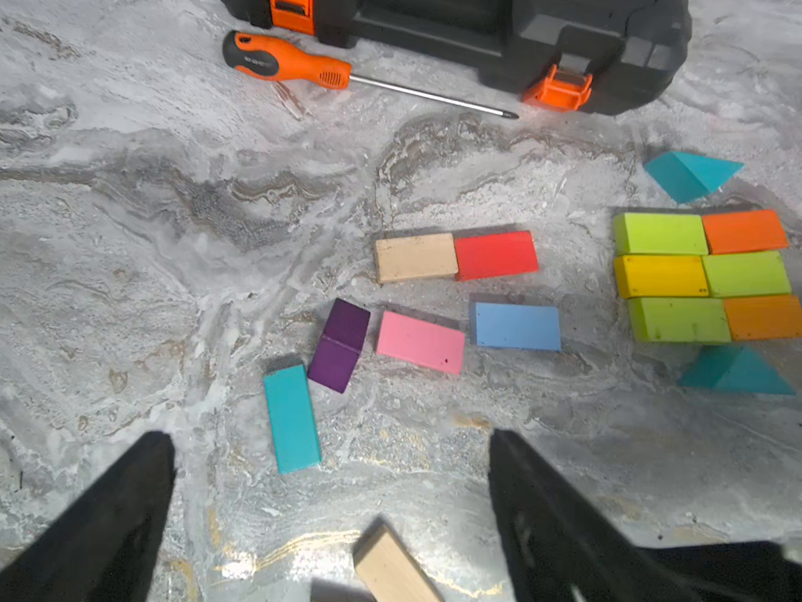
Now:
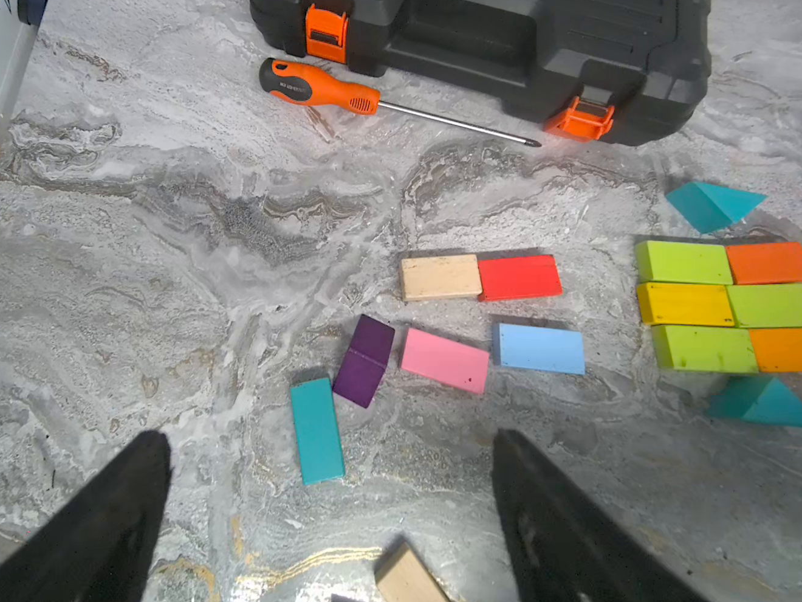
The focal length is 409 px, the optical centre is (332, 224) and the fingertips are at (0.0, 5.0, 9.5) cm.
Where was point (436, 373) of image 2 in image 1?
[413, 355]
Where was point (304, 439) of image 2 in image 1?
[280, 428]
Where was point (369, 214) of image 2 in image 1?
[342, 195]
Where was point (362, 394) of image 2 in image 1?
[338, 379]
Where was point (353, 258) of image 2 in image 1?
[327, 240]
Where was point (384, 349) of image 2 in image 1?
[359, 334]
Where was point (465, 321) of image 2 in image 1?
[442, 301]
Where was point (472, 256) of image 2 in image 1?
[448, 234]
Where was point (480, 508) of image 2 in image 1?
[457, 487]
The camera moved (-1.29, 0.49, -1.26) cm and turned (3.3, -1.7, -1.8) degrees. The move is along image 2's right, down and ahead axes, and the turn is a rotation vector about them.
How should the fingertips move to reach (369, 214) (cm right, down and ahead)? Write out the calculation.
In image 1: (342, 195)
Lens distortion: small
Corrected for the turn = (342, 195) rotated by (-3.3, 1.7, 1.8) degrees = (355, 219)
Disparity in x = 355 - 369 = -14 px
Pixels from centre = 355 - 332 = 23 px
Depth = (focal length × move right - pixels from centre × move ahead) / disparity = (409 × (-1.29) - 23 × (-1.26)) / (-14) = (-527.61 - (-28.98)) / (-14) = -498.63 / (-14) = 35.6 cm
Right of the camera = (x - centre x) × depth / focal length = (369 - 332) × 35.6 / 409 = 3.2 cm
Down from the camera = (y - centre y) × depth / focal length = (214 - 224) × 35.6 / 409 = -0.9 cm
Offset = (right, down, depth) - fingertips = (3.2, -0.9, 35.6) - (0.0, 5.0, 9.5) = (3.2, -5.9, 26.1) cm
Between the fingers? no
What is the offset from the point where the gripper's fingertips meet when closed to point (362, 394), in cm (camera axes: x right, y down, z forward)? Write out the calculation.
In image 1: (338, 379)
Lens distortion: small
Corrected for the turn = (338, 379) rotated by (-3.3, 1.7, 1.8) degrees = (345, 407)
Disparity in x = 345 - 362 = -17 px
Pixels from centre = 345 - 332 = 13 px
Depth = (focal length × move right - pixels from centre × move ahead) / disparity = (409 × (-1.29) - 13 × (-1.26)) / (-17) = (-527.61 - (-16.38)) / (-17) = -511.23 / (-17) = 30.1 cm
Right of the camera ≈ 2.2 cm
Down from the camera ≈ 11.7 cm
Offset = (right, down, depth) - fingertips = (2.2, 11.7, 30.1) - (0.0, 5.0, 9.5) = (2.2, 6.7, 20.6) cm
Between the fingers? no
